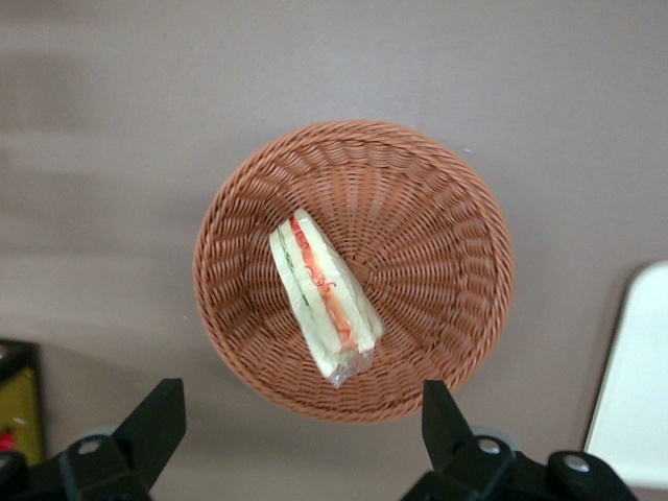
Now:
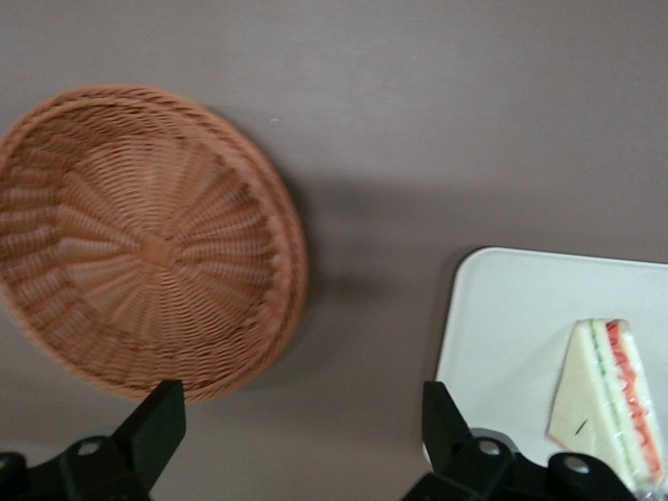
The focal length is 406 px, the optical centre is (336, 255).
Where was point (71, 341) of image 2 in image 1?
[261, 362]
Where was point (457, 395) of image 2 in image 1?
[617, 409]
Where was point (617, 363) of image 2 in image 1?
out of view
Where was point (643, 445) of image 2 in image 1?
out of view
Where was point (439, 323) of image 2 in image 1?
[606, 339]
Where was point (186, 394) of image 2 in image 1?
[375, 414]
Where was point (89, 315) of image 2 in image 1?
[271, 337]
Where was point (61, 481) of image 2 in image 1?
on the gripper
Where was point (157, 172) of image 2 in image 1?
[358, 200]
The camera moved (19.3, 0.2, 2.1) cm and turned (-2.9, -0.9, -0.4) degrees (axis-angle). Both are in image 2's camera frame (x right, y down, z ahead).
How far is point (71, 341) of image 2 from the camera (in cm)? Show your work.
In image 1: (261, 362)
Lens distortion: small
Without the rotation = (261, 362) rotated by (2.9, 0.9, 0.4) degrees = (268, 340)
Parallax in x = 268 - 71 = 197 px
Pixels from centre = 268 - 336 = -68 px
Depth = (focal length × move right - pixels from centre × move ahead) / parallax = (406 × 19.3 - (-68) × 2.1) / 197 = (7835.8 - (-142.8)) / 197 = 7978.6 / 197 = 40.5 cm
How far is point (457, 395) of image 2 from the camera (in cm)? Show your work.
In image 1: (617, 409)
Lens distortion: small
Without the rotation = (617, 409) rotated by (2.9, 0.9, 0.4) degrees = (620, 389)
Parallax in x = 620 - 457 = 163 px
Pixels from centre = 620 - 336 = 284 px
Depth = (focal length × move right - pixels from centre × move ahead) / parallax = (406 × 19.3 - 284 × 2.1) / 163 = (7835.8 - 596.4) / 163 = 7239.4 / 163 = 44.4 cm
